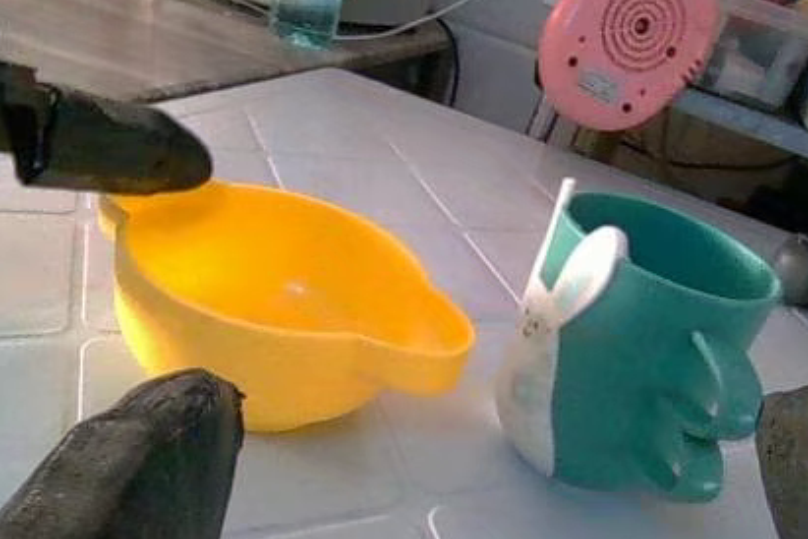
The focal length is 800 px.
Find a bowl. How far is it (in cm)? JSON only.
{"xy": [274, 298], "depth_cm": 32.3}
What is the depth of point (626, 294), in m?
0.243
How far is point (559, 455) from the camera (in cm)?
28.2
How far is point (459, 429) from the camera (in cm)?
31.4
